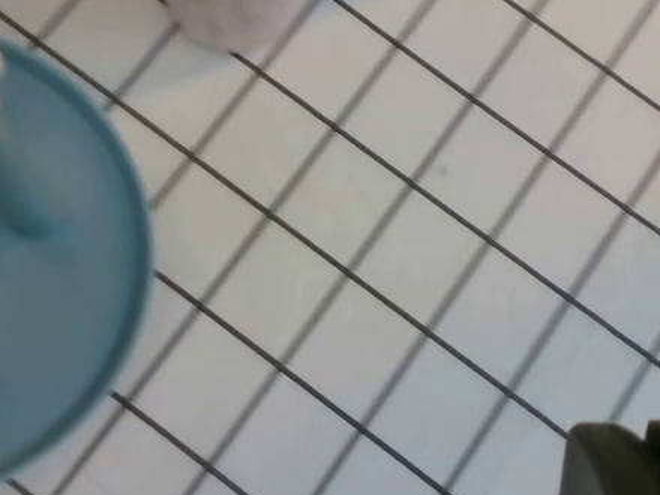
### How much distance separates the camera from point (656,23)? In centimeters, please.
42.8 cm

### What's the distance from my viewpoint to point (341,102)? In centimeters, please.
40.1 cm

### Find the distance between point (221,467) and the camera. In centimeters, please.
35.4 cm

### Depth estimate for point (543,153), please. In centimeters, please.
40.6 cm

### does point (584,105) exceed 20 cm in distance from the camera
yes

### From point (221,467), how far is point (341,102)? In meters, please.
0.165 m

